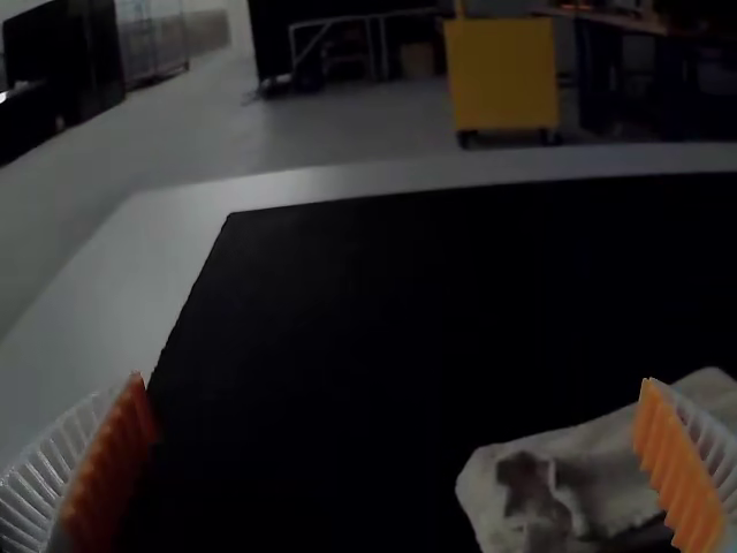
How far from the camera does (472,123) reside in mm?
3845

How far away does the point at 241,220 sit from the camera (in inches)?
33.56

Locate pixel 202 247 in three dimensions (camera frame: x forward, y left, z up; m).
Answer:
(0.780, 0.250, 0.052)

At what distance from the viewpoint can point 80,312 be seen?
645 millimetres

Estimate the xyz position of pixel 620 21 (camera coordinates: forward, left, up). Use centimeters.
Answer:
(316.5, -128.9, 154.3)

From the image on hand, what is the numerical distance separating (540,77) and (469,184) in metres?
3.093

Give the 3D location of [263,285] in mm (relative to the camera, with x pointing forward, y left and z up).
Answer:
(658, 141, 3)

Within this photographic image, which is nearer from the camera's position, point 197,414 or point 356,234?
point 197,414

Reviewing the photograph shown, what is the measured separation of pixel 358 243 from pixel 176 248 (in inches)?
9.87

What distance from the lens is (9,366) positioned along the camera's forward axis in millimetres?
547

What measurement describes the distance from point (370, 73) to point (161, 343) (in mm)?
5973

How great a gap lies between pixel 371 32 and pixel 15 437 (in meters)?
6.136

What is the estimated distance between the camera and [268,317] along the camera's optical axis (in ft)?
1.942

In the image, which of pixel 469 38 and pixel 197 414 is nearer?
pixel 197 414

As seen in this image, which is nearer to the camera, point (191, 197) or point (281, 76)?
point (191, 197)

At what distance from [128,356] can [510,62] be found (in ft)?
11.629

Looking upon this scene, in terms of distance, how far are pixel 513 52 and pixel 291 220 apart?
3206 mm

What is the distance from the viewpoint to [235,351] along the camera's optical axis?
54.2cm

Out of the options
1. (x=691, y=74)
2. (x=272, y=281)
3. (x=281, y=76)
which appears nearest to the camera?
(x=272, y=281)

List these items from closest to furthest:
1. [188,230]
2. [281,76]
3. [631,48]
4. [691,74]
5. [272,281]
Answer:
1. [272,281]
2. [188,230]
3. [691,74]
4. [631,48]
5. [281,76]

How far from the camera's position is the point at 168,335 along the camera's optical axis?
1.892 feet

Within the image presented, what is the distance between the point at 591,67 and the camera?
4.090 metres

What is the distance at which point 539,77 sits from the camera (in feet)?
12.018
